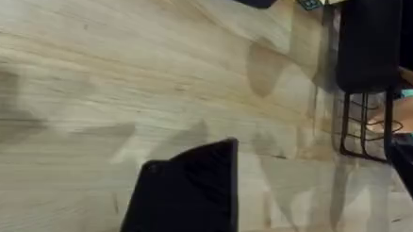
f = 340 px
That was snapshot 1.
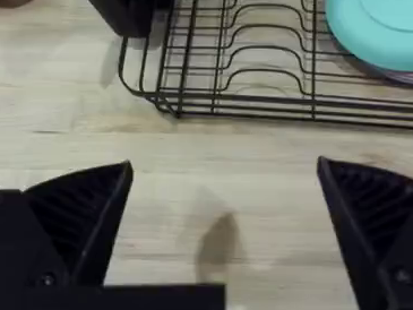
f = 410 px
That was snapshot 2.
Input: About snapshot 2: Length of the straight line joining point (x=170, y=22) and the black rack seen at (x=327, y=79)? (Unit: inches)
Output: 8.0 inches
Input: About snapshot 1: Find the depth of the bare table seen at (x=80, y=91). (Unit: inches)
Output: 11.5 inches
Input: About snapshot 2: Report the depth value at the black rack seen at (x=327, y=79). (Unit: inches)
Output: 18.6 inches
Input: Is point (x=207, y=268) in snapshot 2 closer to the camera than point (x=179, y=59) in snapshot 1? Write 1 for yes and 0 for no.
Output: 0
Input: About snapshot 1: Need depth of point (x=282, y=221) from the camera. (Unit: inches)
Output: 17.5 inches
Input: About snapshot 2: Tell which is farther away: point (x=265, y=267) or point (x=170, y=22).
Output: point (x=170, y=22)
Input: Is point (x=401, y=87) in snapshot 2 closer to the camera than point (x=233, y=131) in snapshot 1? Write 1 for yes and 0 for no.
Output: 0
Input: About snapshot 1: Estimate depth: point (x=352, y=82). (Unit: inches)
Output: 18.3 inches
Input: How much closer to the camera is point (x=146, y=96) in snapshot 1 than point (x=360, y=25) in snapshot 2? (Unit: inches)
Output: 3.8 inches
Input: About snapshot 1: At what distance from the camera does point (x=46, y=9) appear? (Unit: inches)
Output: 11.0 inches
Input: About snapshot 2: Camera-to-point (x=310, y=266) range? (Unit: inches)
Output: 16.4 inches
